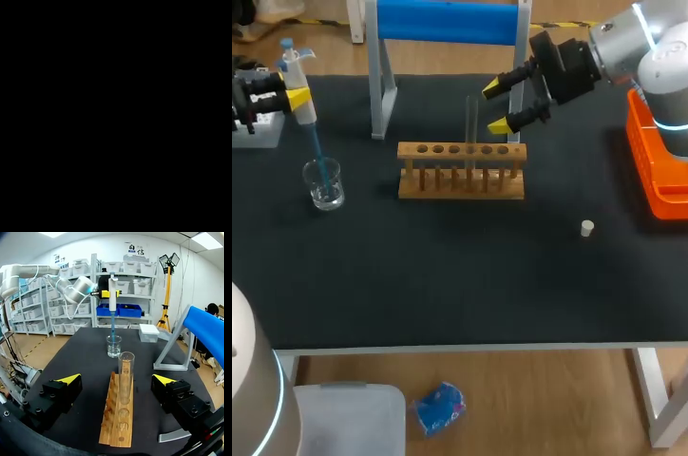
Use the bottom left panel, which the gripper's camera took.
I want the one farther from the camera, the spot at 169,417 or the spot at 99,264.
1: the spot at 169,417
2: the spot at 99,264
2
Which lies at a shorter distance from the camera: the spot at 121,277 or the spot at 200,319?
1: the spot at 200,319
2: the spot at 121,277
1
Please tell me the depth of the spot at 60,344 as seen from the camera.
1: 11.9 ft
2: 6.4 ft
2
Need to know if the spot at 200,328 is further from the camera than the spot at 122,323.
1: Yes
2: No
2
